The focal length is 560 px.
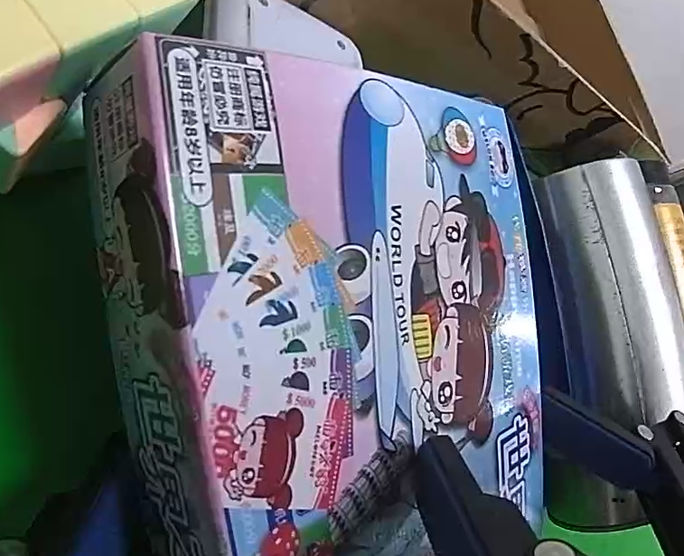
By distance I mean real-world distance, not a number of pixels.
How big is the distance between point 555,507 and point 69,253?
0.213 meters

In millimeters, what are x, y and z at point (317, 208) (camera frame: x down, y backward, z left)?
(-13, -106, 5)

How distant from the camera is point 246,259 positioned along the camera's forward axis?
9.4cm

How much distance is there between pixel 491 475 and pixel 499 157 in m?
0.087

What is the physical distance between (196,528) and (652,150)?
0.320 m

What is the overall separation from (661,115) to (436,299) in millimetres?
2062

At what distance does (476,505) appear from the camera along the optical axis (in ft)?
0.302

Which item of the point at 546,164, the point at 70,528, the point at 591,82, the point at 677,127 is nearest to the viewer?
the point at 70,528

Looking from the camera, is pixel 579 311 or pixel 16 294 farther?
pixel 579 311

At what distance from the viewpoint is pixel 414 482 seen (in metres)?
0.115

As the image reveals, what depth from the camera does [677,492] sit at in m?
0.151

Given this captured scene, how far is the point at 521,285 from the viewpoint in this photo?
15.3 centimetres

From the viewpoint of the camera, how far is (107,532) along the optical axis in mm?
85

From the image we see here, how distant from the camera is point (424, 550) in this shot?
0.391ft

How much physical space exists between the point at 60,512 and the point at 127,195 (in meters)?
0.057

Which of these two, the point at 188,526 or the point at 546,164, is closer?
the point at 188,526

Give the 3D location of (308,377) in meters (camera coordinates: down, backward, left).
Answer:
(0.018, -0.100, 0.006)

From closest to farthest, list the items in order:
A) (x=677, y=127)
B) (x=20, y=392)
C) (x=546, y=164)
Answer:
(x=20, y=392) → (x=546, y=164) → (x=677, y=127)

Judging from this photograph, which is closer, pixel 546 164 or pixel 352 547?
pixel 352 547

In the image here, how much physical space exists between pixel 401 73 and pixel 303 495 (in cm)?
17.6

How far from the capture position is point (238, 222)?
93 mm

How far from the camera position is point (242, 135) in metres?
0.095

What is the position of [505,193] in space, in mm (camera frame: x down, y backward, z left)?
(-24, -152, -47)
